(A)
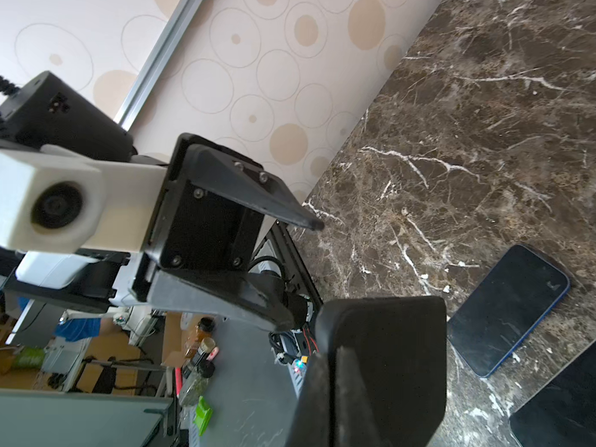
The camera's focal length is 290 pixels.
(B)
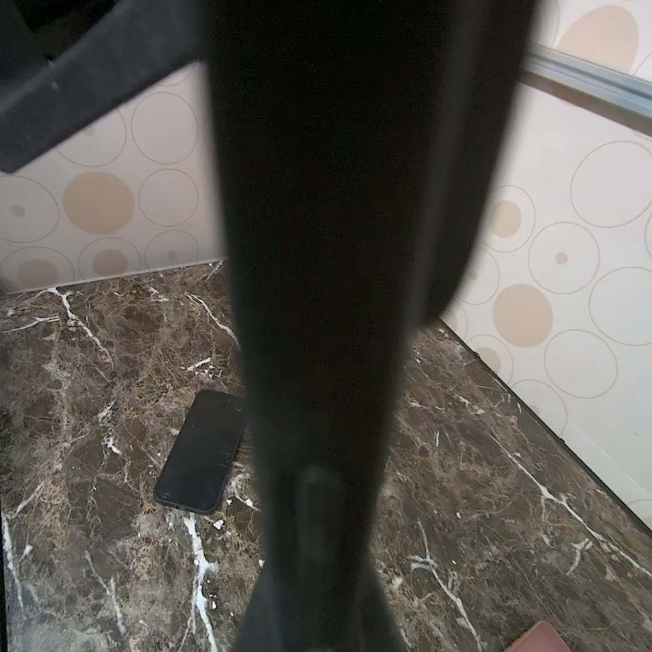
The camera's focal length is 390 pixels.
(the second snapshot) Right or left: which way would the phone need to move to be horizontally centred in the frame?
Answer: Right.
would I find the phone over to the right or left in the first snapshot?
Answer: Right.
